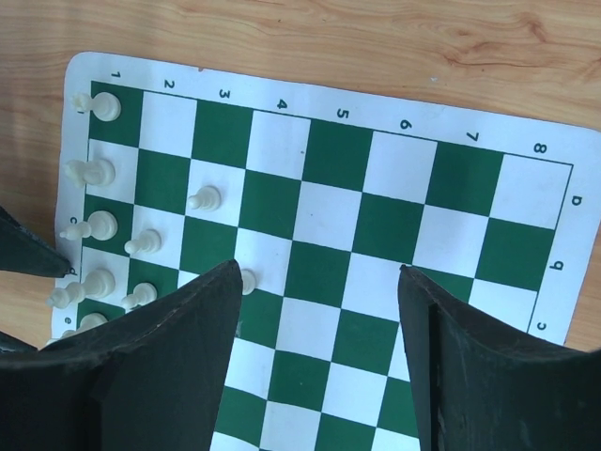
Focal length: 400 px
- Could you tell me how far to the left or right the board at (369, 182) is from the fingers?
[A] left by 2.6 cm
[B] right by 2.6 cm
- [B]
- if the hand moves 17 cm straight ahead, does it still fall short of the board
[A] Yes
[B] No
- [B]
